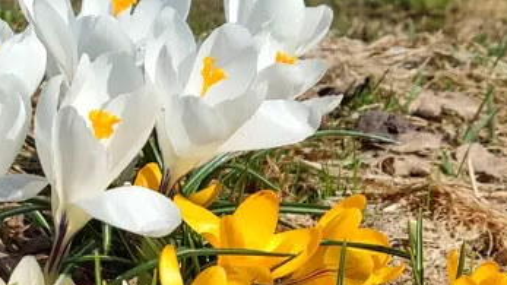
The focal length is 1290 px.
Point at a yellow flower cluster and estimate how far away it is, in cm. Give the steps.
Pixel: (295, 246)
Endpoints: (187, 225), (401, 266)
Size in the image = √((401 − 187)² + (266 − 225)²) = 218 px
Real size ≈ 7.9 cm
Distance = focal length × real size ÷ size in the image = 1290 × 7.9 ÷ 218 = 46.7 cm
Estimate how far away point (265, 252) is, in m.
0.45
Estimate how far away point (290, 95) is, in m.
0.49
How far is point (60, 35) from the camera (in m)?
0.47
